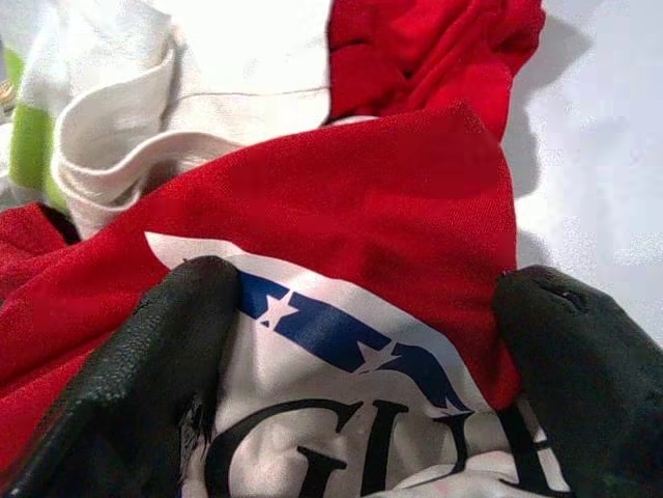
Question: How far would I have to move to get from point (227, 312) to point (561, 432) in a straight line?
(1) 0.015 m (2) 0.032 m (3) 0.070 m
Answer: (3) 0.070 m

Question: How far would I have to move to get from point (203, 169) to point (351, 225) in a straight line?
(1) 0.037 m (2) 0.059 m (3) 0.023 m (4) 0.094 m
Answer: (1) 0.037 m

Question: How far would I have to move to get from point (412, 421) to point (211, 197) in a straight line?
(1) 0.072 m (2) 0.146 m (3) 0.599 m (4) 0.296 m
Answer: (1) 0.072 m

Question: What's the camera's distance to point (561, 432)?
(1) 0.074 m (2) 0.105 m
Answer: (1) 0.074 m

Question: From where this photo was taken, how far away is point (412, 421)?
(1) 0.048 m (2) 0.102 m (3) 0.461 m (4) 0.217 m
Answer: (2) 0.102 m

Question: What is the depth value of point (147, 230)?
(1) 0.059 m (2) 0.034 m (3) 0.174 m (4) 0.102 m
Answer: (4) 0.102 m

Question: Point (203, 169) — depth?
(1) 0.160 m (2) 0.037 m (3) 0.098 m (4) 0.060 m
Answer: (3) 0.098 m

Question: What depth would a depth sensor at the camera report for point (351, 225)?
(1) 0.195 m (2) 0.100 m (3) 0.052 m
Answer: (2) 0.100 m

